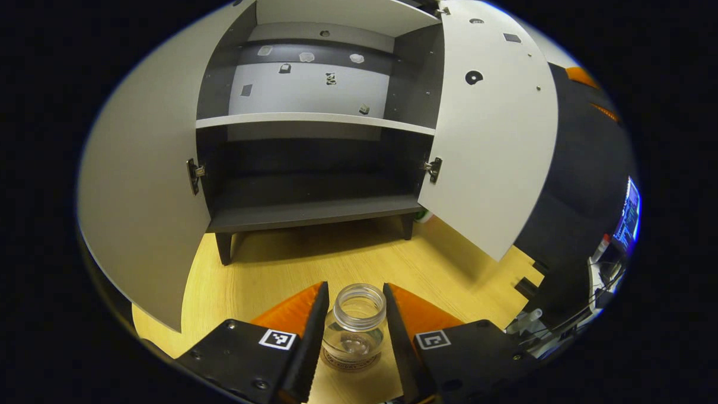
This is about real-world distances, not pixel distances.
What distance is there between the point at (495, 194) and the point at (472, 153)? Answer in a sentence. The direct distance between the point at (495, 194) and the point at (472, 153) works out to 9.2 centimeters.
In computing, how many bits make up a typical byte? Eight bits
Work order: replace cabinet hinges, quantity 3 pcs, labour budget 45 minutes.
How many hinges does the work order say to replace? The work order says to replace 3 hinges.
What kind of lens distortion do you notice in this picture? Strong fisheye curving
Which of the two, the cabinet located at (318, 117) or the spot located at (334, 263), is further from the camera? Answer in a sentence. Looking at the cabinet located at (318, 117) and the spot located at (334, 263), the one further back is the spot located at (334, 263).
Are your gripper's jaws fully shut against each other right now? No, they are apart, with a jar between them.
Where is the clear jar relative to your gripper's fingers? Between the two fingers
Compute the norm of the vector from the cabinet located at (318, 117) to the spot located at (334, 263). Answer in a sentence. In the real scene, the cabinet located at (318, 117) and the spot located at (334, 263) are separated by 32.6 centimeters, point to point.
